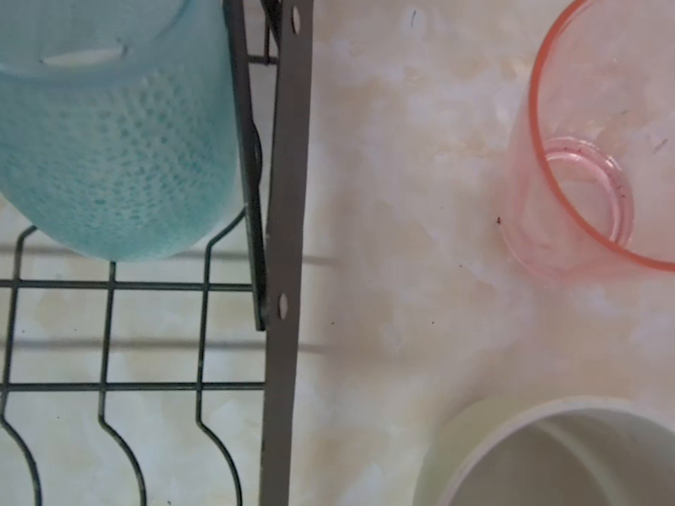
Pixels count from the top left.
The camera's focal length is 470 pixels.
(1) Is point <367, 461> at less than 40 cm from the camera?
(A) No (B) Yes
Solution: (B) Yes
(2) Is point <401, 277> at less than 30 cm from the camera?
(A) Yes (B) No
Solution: (A) Yes
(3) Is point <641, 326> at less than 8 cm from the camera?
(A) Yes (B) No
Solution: (B) No
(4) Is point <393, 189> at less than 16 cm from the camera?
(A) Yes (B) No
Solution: (B) No
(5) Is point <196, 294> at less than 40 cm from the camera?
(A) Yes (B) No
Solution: (A) Yes
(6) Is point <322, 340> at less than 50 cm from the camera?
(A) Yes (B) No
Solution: (A) Yes
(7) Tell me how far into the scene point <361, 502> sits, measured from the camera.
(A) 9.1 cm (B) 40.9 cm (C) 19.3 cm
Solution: (C) 19.3 cm
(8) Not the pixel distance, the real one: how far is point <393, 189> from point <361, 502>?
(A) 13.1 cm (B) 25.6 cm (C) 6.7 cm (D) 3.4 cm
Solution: (A) 13.1 cm
